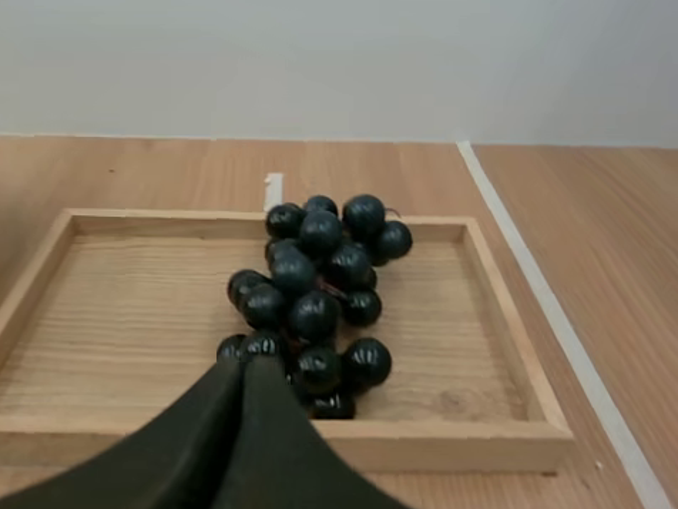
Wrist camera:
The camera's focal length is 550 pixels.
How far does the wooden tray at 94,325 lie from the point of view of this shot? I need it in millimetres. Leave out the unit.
282
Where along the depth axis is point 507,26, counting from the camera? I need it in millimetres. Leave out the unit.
438
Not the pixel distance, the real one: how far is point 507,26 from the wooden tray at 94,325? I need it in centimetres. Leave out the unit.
37.5
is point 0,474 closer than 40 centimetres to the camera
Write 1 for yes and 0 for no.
1
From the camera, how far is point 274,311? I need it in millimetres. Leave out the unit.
238
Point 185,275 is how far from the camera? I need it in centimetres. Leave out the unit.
31.8
